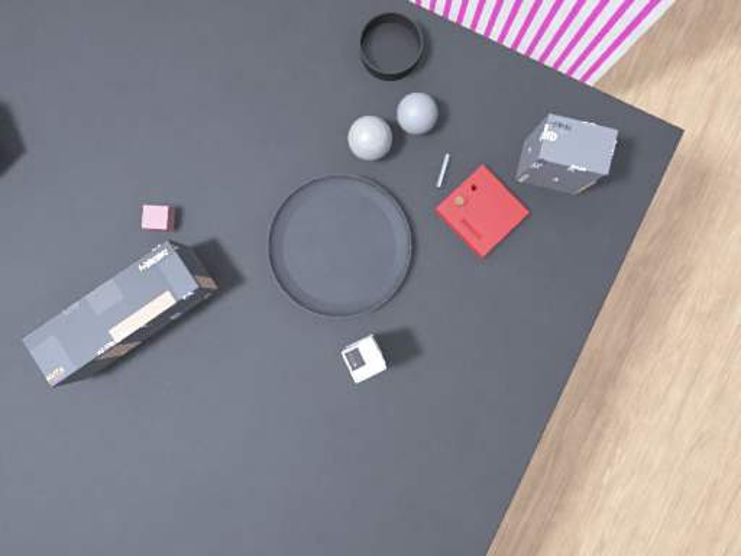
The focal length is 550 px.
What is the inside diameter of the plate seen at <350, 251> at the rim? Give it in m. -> 0.140
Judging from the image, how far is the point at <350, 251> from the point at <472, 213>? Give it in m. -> 0.126
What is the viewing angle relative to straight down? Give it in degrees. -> 3
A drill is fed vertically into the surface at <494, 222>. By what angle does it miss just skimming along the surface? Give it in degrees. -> 90
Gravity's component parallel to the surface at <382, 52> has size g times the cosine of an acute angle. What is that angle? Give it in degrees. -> 90
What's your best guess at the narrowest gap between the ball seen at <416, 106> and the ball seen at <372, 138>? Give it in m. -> 0.011
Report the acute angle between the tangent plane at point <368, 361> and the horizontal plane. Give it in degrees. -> 0
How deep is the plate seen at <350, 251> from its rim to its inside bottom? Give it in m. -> 0.009
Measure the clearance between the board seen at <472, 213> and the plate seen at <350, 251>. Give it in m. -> 0.032
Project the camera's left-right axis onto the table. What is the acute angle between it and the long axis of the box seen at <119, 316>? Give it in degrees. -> 34
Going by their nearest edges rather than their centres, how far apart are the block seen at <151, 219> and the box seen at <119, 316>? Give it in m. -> 0.022
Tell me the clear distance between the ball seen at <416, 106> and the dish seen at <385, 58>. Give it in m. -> 0.025
